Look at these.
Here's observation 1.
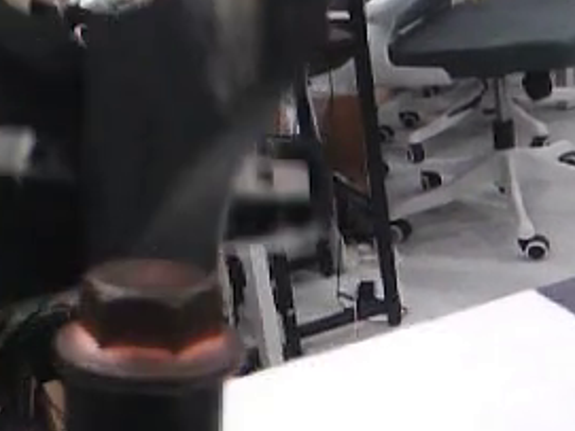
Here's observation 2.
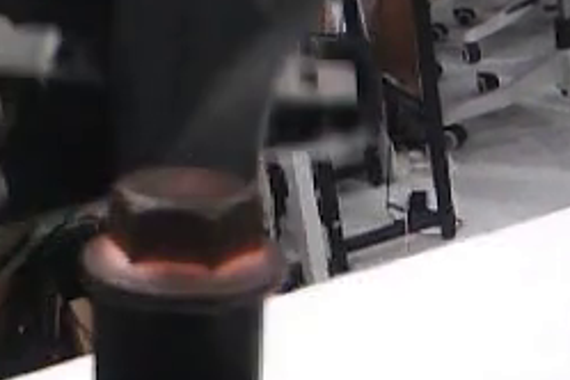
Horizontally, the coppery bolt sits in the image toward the left.
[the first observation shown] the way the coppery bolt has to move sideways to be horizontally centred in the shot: right.
